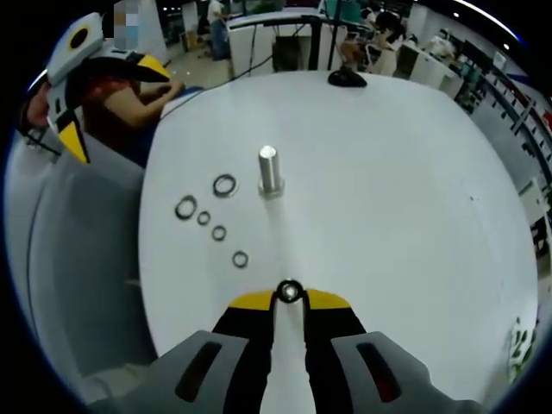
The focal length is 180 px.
measured depth of the spot at pixel column 136, row 121 (mm):
418
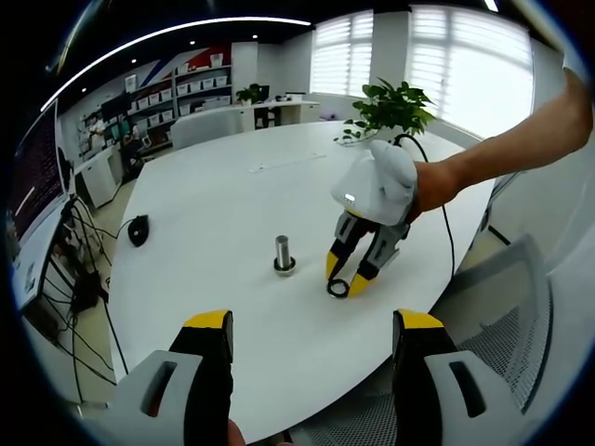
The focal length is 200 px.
measured depth of the spot at pixel column 307, row 162 (mm):
660
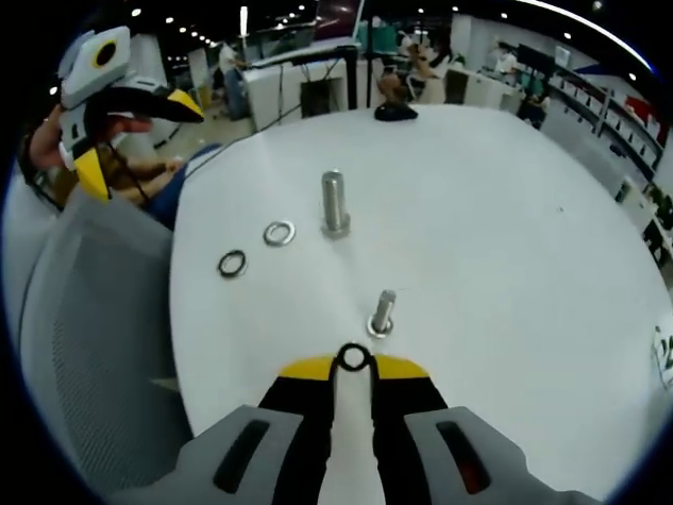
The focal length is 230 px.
measured depth of the spot at pixel column 335, row 222 (mm):
219
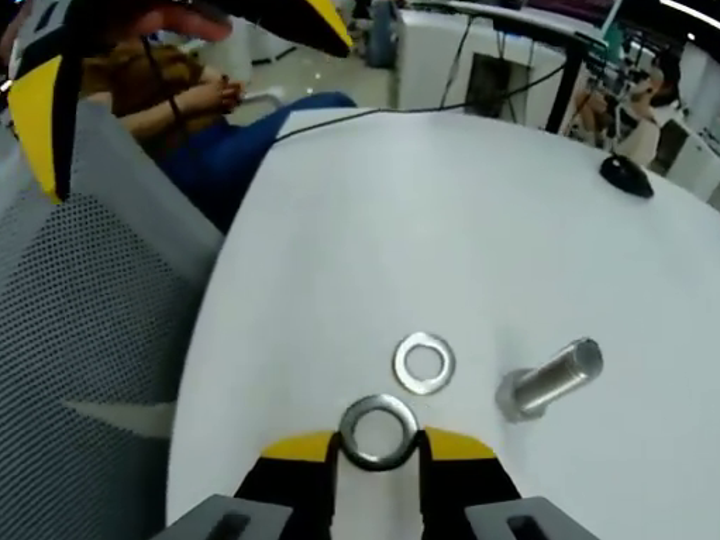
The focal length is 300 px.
measured depth of the spot at pixel column 312, row 447 (mm):
84
